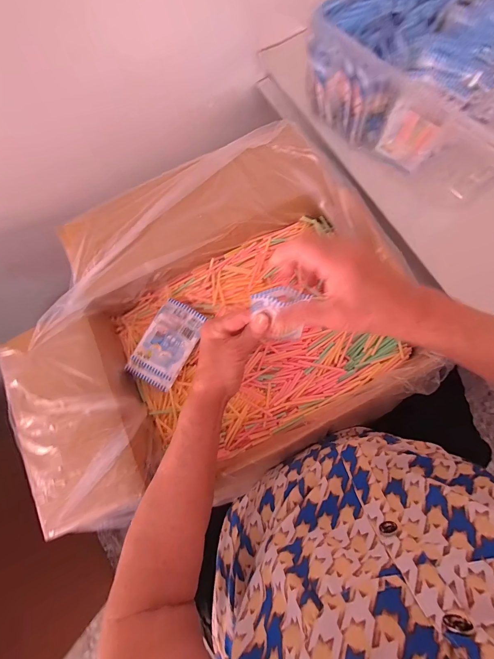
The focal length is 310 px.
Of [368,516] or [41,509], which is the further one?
[41,509]

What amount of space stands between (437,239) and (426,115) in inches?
6.41

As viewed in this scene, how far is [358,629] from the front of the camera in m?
0.184

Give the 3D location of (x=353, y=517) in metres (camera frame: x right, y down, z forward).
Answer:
(0.097, 0.170, 0.278)

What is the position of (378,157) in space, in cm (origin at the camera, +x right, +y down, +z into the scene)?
(19.2, -25.2, 45.9)

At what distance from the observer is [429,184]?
45.0 cm

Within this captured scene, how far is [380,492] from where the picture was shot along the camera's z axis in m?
0.287

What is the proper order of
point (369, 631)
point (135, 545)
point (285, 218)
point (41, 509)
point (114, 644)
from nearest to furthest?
1. point (369, 631)
2. point (114, 644)
3. point (135, 545)
4. point (41, 509)
5. point (285, 218)

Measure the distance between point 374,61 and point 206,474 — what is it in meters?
0.495

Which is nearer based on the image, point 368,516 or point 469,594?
point 469,594

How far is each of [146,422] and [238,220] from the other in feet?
0.986

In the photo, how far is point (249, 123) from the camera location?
0.583m

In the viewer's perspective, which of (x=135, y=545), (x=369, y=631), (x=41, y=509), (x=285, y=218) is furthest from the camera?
(x=285, y=218)

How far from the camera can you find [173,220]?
1.387ft

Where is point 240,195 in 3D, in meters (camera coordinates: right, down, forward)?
(-0.009, -0.184, 0.428)

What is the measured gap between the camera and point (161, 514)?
29.3 centimetres

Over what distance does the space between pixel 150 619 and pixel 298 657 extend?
130mm

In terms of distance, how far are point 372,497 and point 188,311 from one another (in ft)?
1.039

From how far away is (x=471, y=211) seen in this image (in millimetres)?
441

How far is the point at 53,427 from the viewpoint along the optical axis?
350 millimetres

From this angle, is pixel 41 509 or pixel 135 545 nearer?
pixel 135 545

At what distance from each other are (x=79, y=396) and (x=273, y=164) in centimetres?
39.5

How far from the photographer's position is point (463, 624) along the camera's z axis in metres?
0.173
